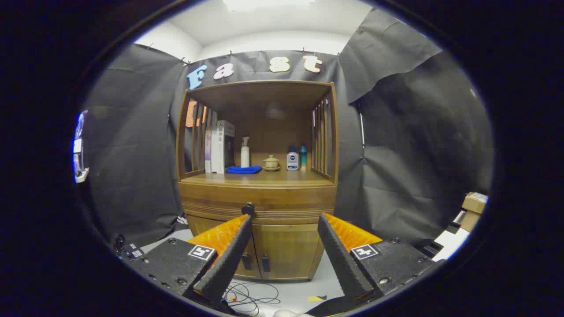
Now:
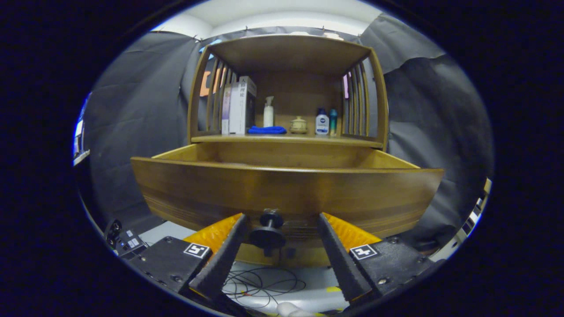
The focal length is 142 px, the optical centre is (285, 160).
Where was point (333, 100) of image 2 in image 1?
[303, 135]
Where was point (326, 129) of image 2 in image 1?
[296, 165]
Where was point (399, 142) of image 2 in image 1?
[373, 167]
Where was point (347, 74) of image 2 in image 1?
[315, 109]
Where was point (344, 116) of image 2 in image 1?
[312, 151]
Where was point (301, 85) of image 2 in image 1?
[273, 123]
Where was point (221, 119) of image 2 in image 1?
[204, 159]
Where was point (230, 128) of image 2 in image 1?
[212, 168]
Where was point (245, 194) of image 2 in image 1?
hidden
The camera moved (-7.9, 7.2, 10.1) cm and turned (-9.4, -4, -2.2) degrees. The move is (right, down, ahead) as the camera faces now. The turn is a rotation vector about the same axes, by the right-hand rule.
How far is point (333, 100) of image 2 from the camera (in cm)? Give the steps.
Match in image 1: (303, 135)
Lens distortion: too large to triangulate
Depth by eye ≈ 61.1 cm
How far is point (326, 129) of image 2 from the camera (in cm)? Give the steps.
Match in image 1: (296, 165)
Lens distortion: too large to triangulate
Depth by eye ≈ 61.8 cm
